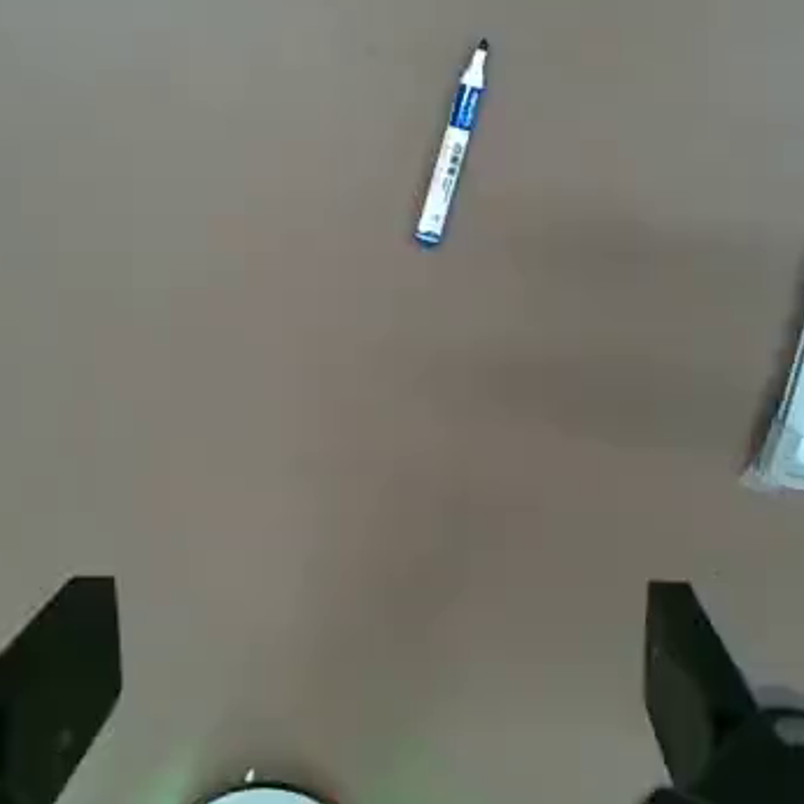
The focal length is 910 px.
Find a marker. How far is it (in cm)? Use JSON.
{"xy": [469, 89], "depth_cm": 57.8}
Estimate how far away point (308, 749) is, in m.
0.689
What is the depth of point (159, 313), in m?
0.611
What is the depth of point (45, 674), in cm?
11.5
